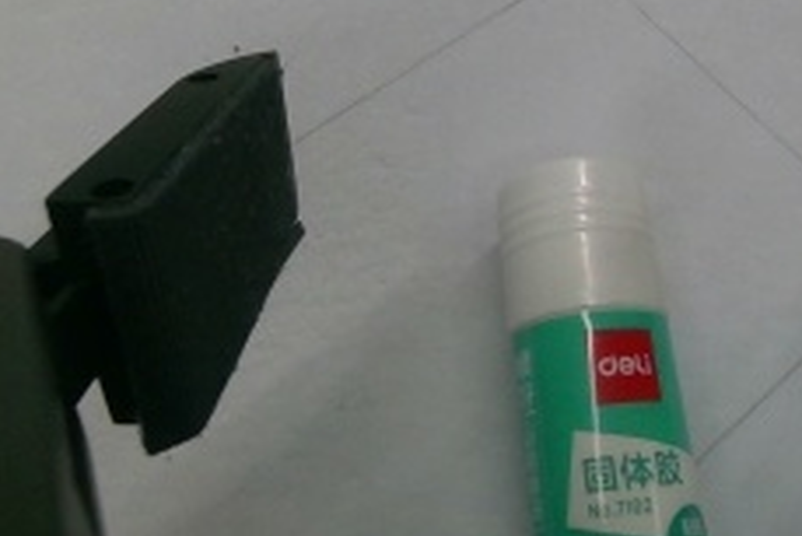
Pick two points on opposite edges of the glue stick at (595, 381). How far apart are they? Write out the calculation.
Physical span ≈ 2.2 cm
Endpoints: (522, 391), (675, 372)
Span in pixels = sqrt((675 - 522)^2 + (391 - 372)^2) = 154 px
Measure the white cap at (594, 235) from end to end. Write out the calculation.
Physical span ≈ 2.2 cm
Endpoints: (503, 249), (645, 228)
Span in pixels = sqrt((645 - 503)^2 + (249 - 228)^2) = 144 px
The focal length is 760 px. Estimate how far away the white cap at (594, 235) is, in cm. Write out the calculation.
Depth = focal length * physical span / span in pixels = 760 * 2.2 / 144 = 11.6 cm
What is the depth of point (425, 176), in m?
0.146
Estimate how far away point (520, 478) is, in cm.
12.3
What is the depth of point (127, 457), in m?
0.123
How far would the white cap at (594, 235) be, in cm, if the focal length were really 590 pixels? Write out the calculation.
Depth = focal length * physical span / span in pixels = 590 * 2.2 / 144 = 9.0 cm
